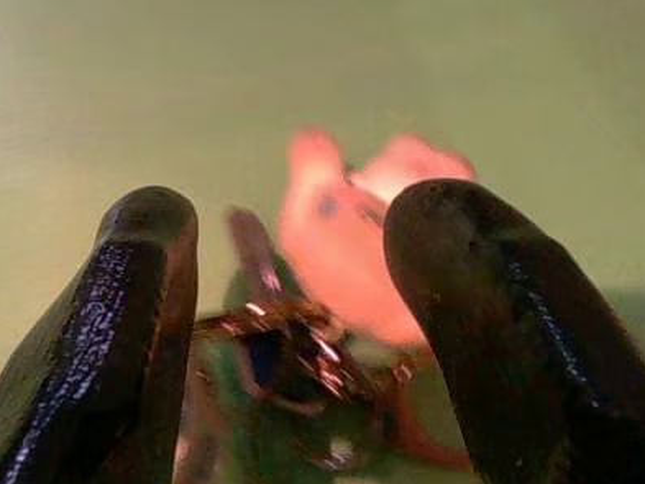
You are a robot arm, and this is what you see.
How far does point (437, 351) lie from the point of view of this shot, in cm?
9.7 cm
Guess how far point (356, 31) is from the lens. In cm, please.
17.6 cm
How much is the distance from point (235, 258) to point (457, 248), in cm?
6.9 cm
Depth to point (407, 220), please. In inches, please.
3.9 in
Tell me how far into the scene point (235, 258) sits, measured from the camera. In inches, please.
5.6 in
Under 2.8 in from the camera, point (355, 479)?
no
